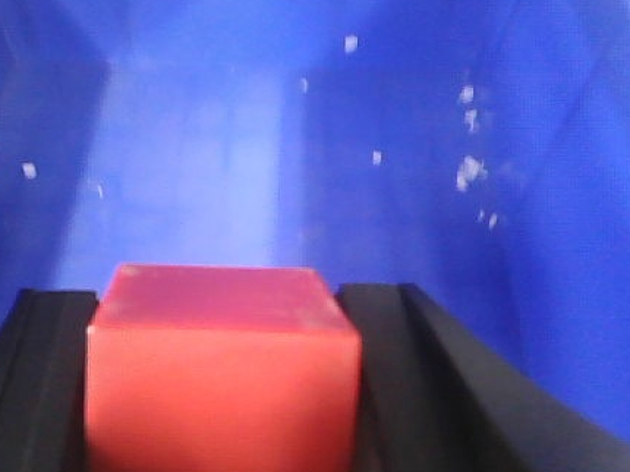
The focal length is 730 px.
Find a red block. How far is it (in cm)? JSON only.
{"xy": [223, 370], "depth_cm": 9.0}
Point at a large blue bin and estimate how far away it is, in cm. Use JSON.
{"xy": [353, 49], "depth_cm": 46.6}
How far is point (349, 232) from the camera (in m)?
0.401
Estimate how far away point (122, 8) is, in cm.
46.1
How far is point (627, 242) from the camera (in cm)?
26.5
